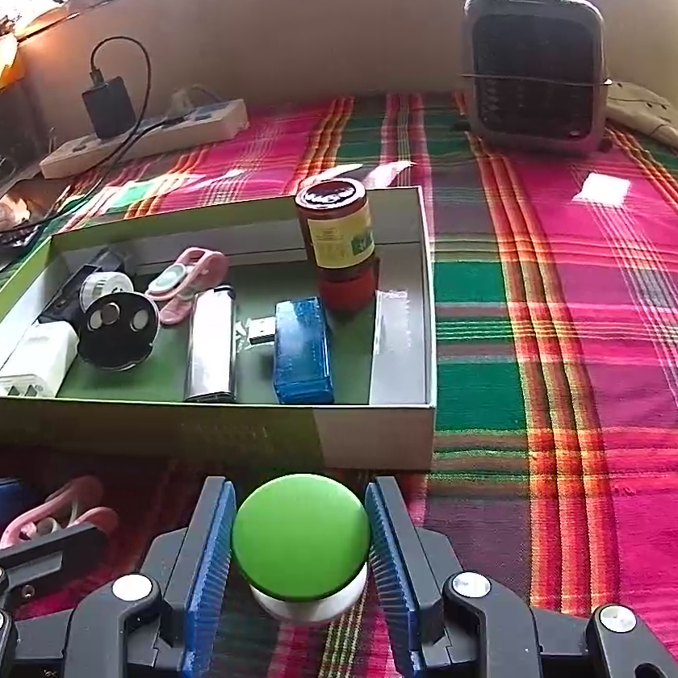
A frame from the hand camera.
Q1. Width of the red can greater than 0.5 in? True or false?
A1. True

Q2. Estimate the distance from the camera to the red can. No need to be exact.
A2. 8 in

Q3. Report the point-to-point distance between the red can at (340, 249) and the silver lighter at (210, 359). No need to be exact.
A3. 3 in

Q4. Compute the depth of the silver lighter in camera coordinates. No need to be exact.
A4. 8 in

